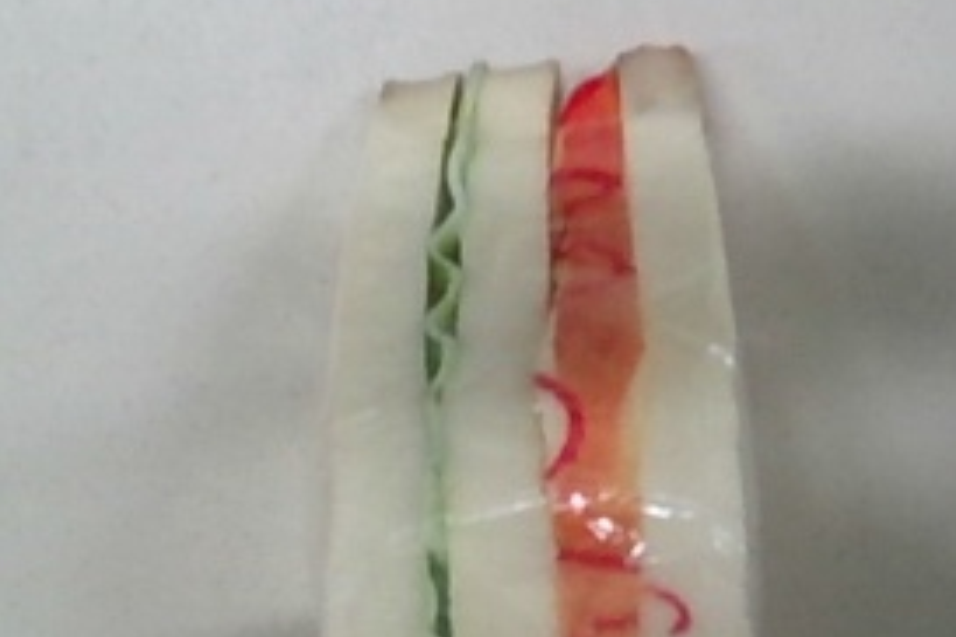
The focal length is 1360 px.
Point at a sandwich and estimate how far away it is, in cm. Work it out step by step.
Location: (541, 551)
Edge pixels: (324, 609), (751, 617)
Apparent size = √((751 - 324)² + (617 - 609)²) = 427 px
Physical size ≈ 4.6 cm
Depth = focal length × physical size / apparent size = 1360 × 4.6 / 427 = 14.7 cm
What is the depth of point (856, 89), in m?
0.204
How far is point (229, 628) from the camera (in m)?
0.221
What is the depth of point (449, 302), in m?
0.167
